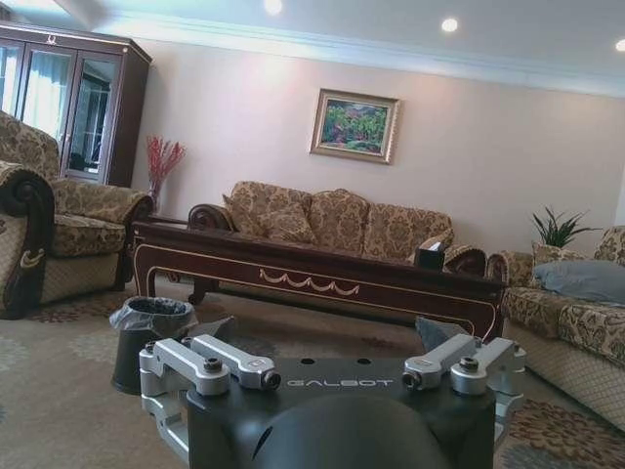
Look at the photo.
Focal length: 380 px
Given 2.6 m, is point (430, 122) nearer the camera than that? True or false? False
Point (443, 117) is how far from the camera? A rough figure will do. The camera is separated from point (443, 117) by 3.7 m.
What is the distance between the camera and point (624, 339)? A rough figure will do. Relative to the camera, point (624, 339) sits at a depth of 1.4 m.
distance from camera to point (430, 106)? A rough figure will do. The z-distance from the camera to point (430, 106) is 3.7 m.
If I drew a straight line from point (62, 27) to point (624, 339), how long would it be? A rough figure will do. The actual distance between point (62, 27) and point (624, 339) is close to 5.3 m.
Q: distance between point (466, 170) and point (526, 245)? A rough figure will do. The straight-line distance between point (466, 170) and point (526, 245) is 0.9 m.
How far away from the viewer does point (466, 170) sit? A rough figure will do. The distance from the camera to point (466, 170) is 3.7 m.
